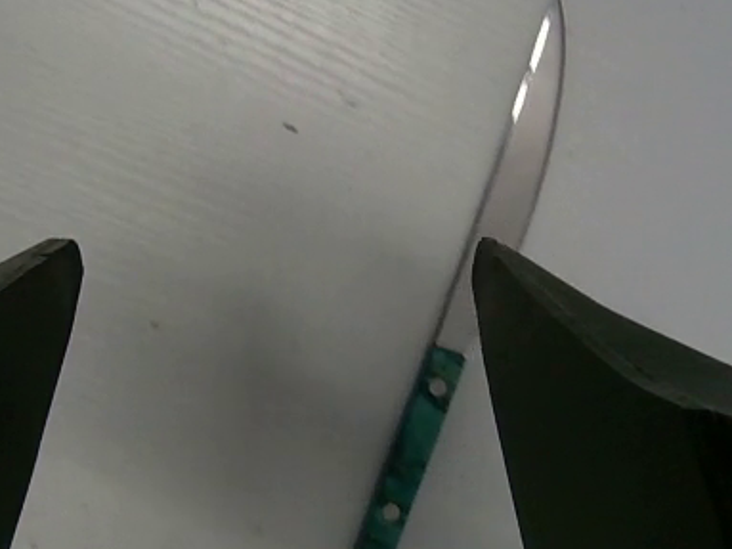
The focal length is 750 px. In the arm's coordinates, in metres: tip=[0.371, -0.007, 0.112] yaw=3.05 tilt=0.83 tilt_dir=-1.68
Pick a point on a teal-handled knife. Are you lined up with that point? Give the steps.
Teal-handled knife: at (511, 192)
Going straight down, the gripper lands at: (284, 209)
Offset right in the image ≈ 0.075 m
Offset up in the image ≈ 0.006 m
Image right, in the arm's axes = (cos(yaw), sin(yaw)) = (cos(3.05), sin(3.05)) = (-0.996, 0.091)
Image up, in the arm's axes = (-sin(yaw), cos(yaw)) = (-0.091, -0.996)
Move = offset right · image right + offset up · image up = 0.075 · (-0.996, 0.091) + 0.006 · (-0.091, -0.996) = (-0.075, 0.001) m
Target = tip + move = (0.371, -0.007) + (-0.075, 0.001) = (0.296, -0.006) m
Distance to move = √((-0.075)² + 0.001²) = 0.075 m
Lined up (within 0.02 m)? 0.075 ≥ 0.02, so no
